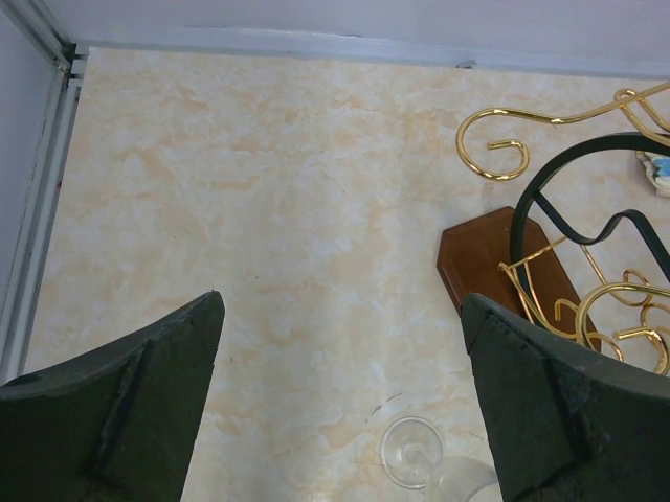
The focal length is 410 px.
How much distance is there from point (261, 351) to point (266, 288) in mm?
69

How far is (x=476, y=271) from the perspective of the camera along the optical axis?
45.9 centimetres

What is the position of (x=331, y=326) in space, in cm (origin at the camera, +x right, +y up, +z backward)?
(-1.0, -8.2, -44.9)

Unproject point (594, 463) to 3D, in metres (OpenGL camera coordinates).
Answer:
(0.045, -0.038, -0.071)

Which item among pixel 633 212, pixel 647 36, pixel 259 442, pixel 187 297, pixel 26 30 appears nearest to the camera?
pixel 633 212

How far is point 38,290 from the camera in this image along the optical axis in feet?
1.458

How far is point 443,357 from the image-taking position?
44.8cm

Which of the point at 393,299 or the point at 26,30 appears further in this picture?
the point at 26,30

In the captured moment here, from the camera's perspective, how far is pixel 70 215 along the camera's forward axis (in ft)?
1.514

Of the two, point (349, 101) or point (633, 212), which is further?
point (349, 101)

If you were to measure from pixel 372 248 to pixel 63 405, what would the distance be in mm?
419

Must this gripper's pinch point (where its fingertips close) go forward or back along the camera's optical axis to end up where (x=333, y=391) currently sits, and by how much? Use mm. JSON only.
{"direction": "forward", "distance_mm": 282}

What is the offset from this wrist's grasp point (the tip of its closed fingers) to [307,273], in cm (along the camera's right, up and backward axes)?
(-3.8, -0.6, -31.3)

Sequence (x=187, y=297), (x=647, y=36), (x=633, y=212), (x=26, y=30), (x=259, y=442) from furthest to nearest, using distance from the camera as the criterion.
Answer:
(x=647, y=36) → (x=26, y=30) → (x=187, y=297) → (x=259, y=442) → (x=633, y=212)

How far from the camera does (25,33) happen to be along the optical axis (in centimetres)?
49.5

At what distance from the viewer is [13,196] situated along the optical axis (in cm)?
48.0

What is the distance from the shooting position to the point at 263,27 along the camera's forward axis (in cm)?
53.4

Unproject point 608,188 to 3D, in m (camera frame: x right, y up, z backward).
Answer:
(0.343, 0.080, -0.517)

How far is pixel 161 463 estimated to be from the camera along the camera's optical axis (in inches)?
3.98

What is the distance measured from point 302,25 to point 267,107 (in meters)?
0.122

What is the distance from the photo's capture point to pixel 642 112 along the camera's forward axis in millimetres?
551

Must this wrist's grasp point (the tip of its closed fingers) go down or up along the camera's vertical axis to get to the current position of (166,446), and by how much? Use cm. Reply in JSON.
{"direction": "down", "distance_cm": 3.1}

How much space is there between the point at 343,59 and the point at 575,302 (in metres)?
0.417

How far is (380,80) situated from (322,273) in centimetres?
27.1

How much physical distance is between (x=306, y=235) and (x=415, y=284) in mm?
137

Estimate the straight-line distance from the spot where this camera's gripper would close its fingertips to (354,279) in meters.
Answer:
0.316

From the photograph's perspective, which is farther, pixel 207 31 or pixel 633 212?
pixel 207 31
